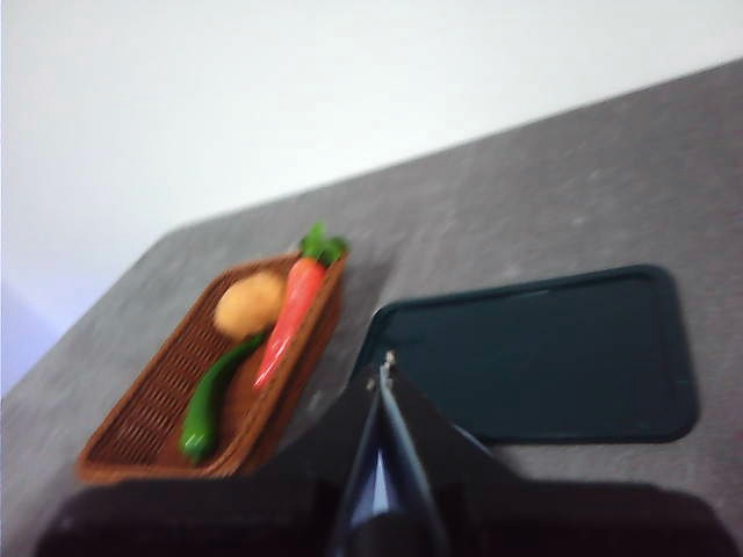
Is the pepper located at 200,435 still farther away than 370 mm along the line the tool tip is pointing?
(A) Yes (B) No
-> B
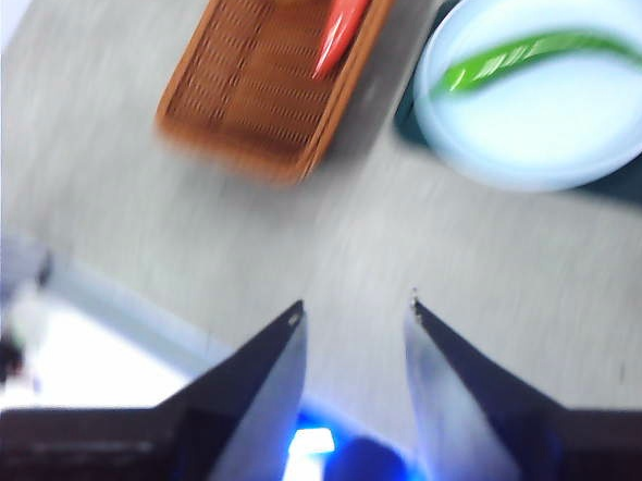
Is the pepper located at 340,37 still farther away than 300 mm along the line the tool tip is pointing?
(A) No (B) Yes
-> B
